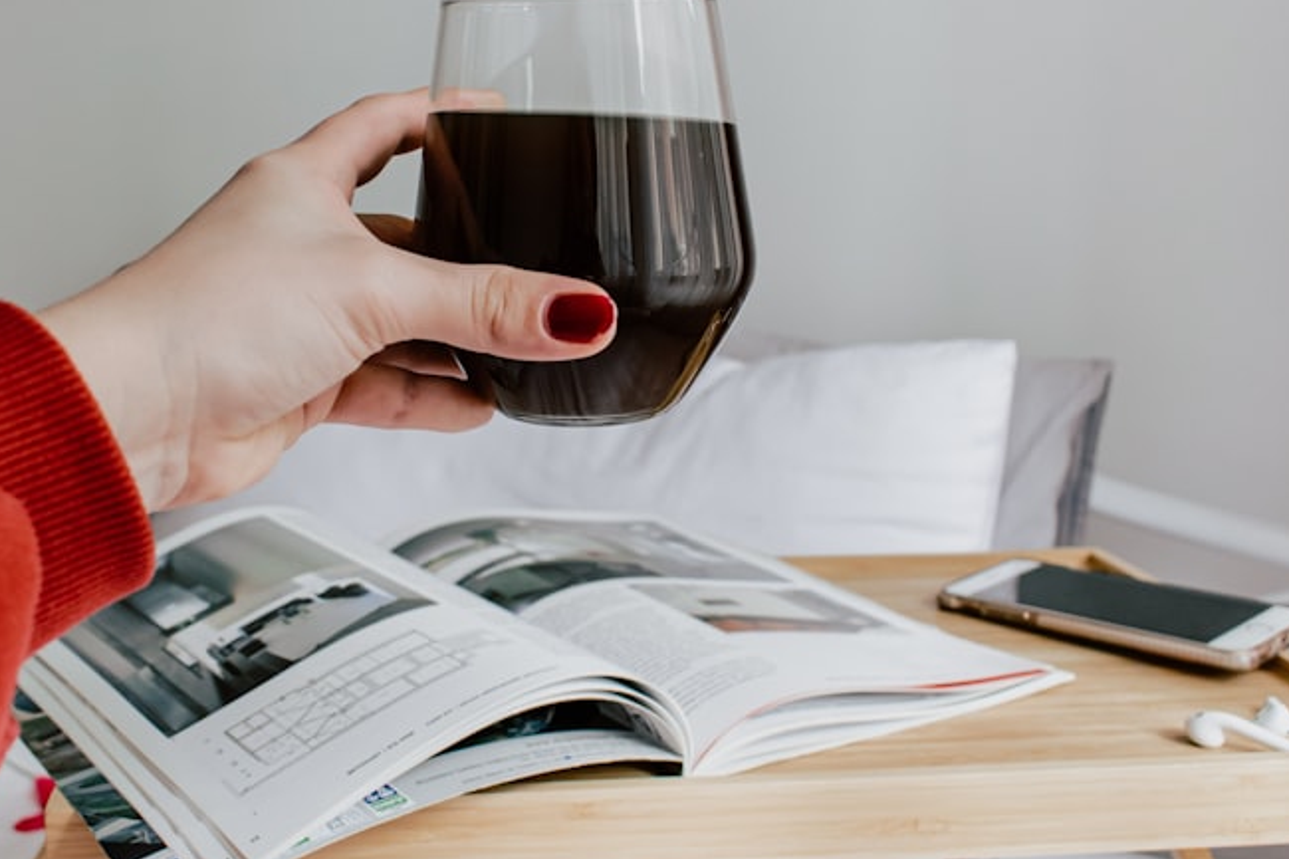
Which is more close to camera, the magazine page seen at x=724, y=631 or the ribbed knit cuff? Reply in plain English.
The ribbed knit cuff is the nearer one.
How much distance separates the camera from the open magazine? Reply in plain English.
Approximately 688 millimeters.
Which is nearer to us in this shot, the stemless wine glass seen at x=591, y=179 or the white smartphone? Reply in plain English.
The stemless wine glass is nearer.
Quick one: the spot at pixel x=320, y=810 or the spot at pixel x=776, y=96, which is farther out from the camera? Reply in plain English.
That would be the spot at pixel x=776, y=96.
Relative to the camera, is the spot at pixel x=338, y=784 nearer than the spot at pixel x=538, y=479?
yes
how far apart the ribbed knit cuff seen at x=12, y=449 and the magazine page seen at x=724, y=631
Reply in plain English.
Roughly 315 millimeters.
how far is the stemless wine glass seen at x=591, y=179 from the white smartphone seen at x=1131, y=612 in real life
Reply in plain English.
The distance is about 348 millimeters.
